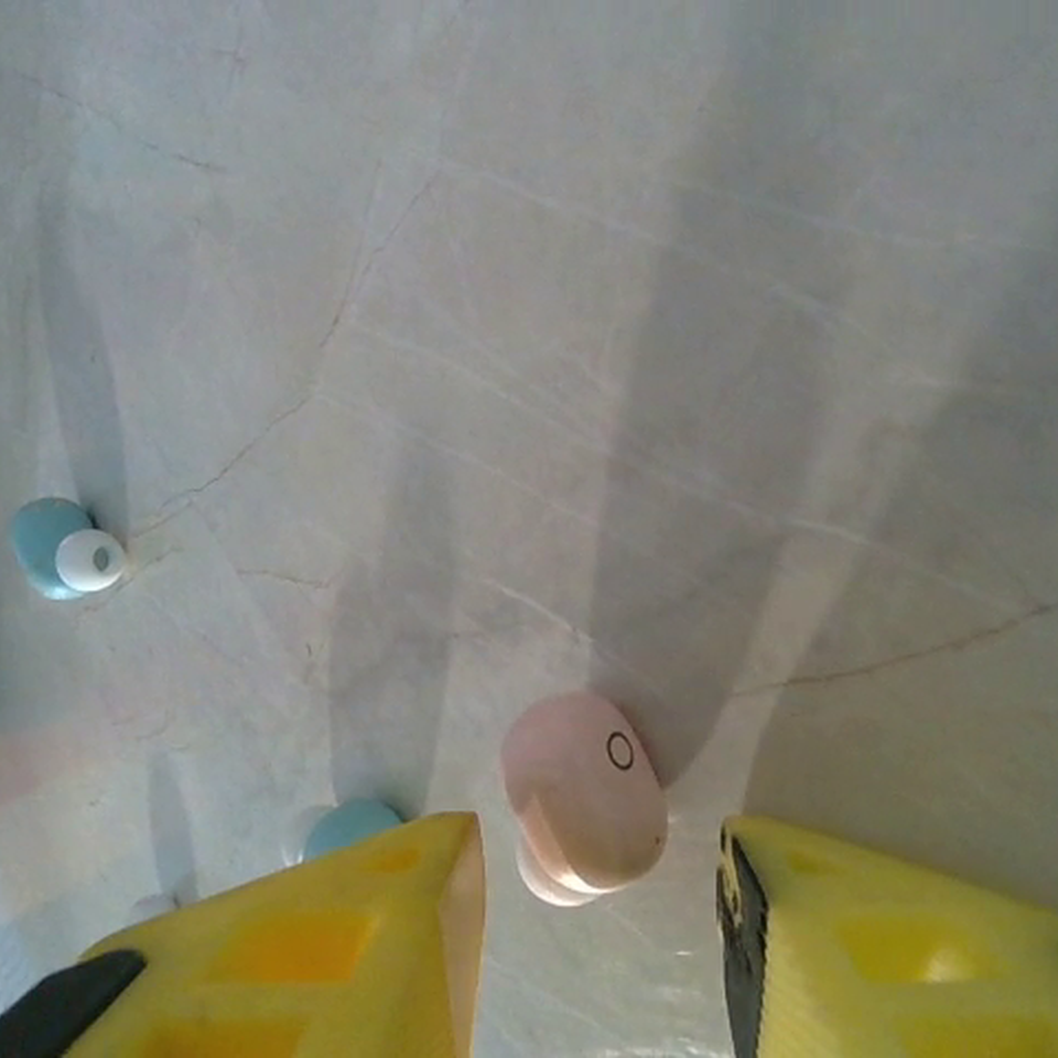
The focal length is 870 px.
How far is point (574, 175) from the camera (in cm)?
8.5
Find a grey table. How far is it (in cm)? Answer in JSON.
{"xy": [884, 329], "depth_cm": 7.0}
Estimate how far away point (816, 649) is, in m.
0.081
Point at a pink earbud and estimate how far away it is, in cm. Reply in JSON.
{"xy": [583, 794], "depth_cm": 9.2}
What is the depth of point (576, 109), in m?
0.083
